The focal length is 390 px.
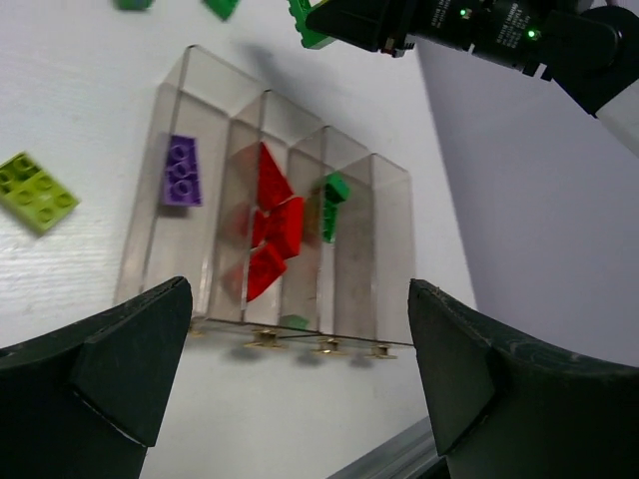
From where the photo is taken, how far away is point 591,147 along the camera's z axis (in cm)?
61.8

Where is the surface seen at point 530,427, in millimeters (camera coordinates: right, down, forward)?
(37, 31, 65)

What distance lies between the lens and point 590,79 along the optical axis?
0.281 meters

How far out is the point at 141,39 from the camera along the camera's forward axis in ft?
1.187

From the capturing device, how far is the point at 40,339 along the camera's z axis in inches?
3.45

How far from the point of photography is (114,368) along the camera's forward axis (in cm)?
9.3

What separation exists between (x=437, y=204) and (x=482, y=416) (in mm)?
634

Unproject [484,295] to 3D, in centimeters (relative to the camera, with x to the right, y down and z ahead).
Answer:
(32.6, 10.0, 73.7)

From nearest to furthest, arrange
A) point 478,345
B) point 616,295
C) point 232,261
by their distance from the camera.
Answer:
point 478,345 → point 232,261 → point 616,295

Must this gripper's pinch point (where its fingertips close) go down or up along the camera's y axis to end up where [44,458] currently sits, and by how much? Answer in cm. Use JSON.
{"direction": "down", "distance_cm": 2.3}

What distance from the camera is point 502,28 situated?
0.314 m

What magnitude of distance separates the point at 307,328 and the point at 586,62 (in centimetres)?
30.2

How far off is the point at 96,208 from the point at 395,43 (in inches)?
11.48

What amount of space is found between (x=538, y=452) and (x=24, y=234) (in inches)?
12.40

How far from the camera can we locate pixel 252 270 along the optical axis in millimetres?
363

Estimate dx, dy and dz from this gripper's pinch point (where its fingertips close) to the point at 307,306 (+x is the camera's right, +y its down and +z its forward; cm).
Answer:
(0.1, 4.3, 22.1)

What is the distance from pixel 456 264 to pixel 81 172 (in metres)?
0.578

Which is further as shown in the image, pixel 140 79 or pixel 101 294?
pixel 140 79

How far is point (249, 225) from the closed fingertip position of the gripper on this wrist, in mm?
185

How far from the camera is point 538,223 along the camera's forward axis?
67.3 cm

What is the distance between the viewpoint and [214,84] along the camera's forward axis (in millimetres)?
370

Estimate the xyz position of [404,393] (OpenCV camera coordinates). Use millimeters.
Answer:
(121, 196, 508)

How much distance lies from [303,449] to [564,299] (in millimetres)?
515

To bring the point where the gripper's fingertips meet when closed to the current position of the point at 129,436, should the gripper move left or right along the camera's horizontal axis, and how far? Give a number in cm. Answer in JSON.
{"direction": "left", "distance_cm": 4.2}

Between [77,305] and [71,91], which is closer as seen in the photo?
[77,305]

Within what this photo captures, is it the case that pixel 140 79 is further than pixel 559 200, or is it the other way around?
pixel 559 200

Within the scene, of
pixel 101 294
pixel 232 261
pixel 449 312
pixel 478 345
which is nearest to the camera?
pixel 478 345
